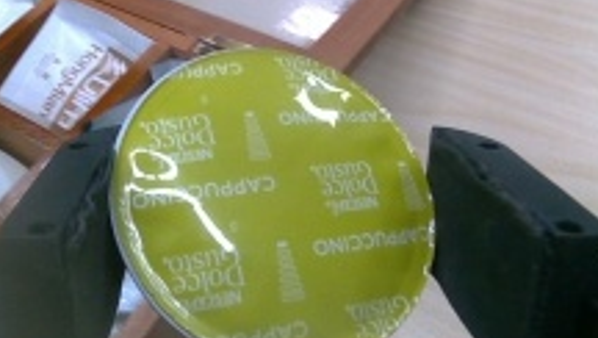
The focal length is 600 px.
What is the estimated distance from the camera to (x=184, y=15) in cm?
24.2

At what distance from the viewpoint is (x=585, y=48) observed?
29.5 centimetres

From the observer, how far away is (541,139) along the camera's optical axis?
26.4 centimetres

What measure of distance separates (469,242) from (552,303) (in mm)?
16

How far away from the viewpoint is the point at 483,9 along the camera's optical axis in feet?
1.02

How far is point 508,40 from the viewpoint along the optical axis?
0.981 ft

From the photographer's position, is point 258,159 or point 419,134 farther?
point 419,134

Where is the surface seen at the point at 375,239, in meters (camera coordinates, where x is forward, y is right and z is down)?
(0.090, 0.011, 0.010)

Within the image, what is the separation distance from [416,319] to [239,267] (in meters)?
0.15

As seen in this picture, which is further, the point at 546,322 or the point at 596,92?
the point at 596,92

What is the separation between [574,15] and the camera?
1.011 feet

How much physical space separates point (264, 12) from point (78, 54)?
95 mm

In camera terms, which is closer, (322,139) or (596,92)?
(322,139)

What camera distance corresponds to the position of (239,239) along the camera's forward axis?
8.4 centimetres

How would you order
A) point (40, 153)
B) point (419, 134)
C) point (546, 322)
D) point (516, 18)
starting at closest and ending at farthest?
point (546, 322)
point (40, 153)
point (419, 134)
point (516, 18)

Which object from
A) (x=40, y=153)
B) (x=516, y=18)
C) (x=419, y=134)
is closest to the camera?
(x=40, y=153)

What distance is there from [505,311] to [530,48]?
0.793 feet

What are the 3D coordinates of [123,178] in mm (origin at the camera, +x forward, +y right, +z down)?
(83, -25, 1)

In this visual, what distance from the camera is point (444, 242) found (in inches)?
3.74

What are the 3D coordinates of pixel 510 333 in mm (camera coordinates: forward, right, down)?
(81, 26, 21)

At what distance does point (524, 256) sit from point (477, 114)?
205 mm

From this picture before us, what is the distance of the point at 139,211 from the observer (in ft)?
0.27
